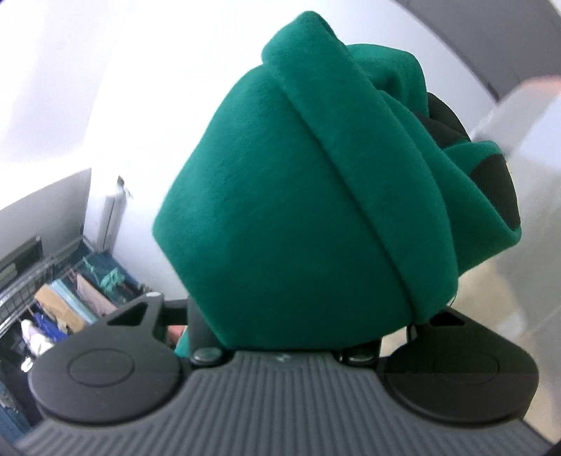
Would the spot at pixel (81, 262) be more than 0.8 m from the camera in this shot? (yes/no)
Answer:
Yes.
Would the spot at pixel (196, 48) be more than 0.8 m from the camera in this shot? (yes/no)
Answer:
Yes.
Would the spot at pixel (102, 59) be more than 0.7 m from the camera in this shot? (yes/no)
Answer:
Yes.
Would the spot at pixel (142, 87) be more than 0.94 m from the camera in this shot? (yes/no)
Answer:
Yes.
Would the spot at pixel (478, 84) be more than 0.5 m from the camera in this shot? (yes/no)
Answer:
Yes.
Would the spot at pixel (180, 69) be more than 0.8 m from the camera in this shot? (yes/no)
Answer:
Yes.
